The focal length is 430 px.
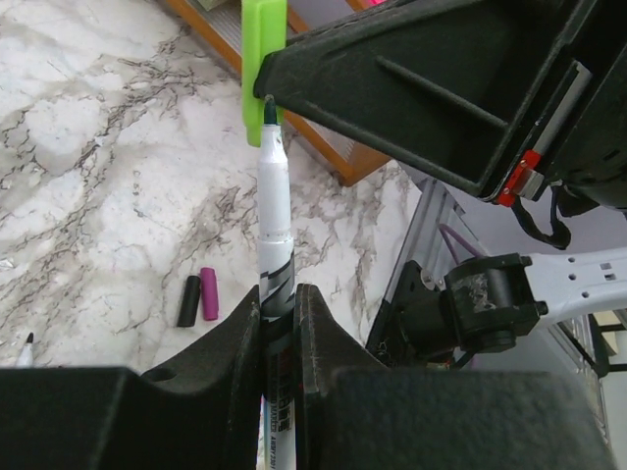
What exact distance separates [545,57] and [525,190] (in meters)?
0.041

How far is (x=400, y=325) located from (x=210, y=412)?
44.2cm

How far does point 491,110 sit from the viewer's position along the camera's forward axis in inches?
5.55

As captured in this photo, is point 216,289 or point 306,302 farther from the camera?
point 216,289

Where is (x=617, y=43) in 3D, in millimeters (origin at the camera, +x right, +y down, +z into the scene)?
(93, -58, 132)

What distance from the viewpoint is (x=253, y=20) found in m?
0.114

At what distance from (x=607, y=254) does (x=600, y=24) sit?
1.068 feet

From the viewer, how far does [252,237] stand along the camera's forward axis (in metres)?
0.397

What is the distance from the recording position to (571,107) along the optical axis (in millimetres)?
137

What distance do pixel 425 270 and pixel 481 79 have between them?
45.1cm

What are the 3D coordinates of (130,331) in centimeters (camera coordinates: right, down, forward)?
(-12.6, 6.6, 28.8)

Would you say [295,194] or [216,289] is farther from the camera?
[295,194]

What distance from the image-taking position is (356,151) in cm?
54.8

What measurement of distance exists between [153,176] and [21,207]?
0.103 metres

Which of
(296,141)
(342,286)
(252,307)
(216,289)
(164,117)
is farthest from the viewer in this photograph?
(296,141)

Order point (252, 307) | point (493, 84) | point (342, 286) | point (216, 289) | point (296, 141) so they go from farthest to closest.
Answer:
point (296, 141) > point (342, 286) > point (216, 289) > point (493, 84) > point (252, 307)

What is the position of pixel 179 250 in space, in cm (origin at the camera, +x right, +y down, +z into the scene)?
(-10.8, 1.3, 33.9)

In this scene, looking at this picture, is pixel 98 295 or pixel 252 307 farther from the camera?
pixel 98 295

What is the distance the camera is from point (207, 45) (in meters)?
0.465

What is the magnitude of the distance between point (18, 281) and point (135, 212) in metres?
0.096

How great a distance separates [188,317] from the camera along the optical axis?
0.313 meters

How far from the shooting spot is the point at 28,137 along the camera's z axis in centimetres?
29.3

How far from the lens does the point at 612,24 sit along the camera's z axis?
0.134 m
